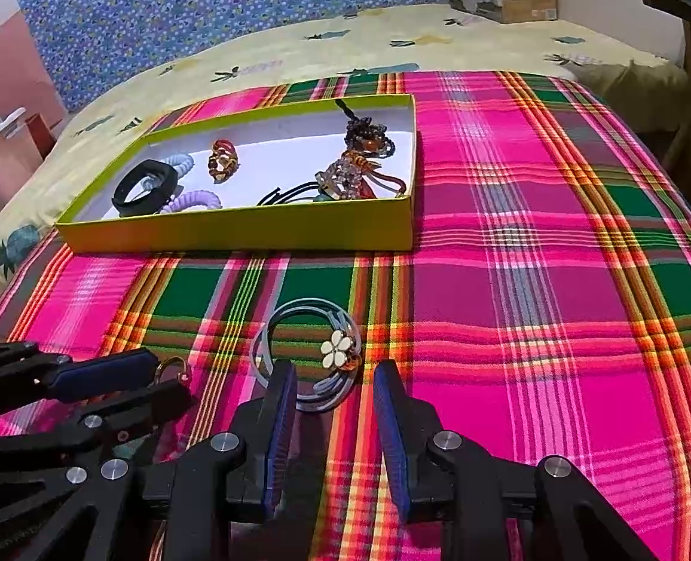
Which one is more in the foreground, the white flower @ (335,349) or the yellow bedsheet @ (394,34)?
white flower
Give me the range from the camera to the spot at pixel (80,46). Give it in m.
0.952
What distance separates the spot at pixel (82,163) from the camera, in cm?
60.2
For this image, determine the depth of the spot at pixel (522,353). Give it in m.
0.141
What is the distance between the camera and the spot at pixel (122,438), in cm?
10.9
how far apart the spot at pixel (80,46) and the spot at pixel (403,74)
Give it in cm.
143.4
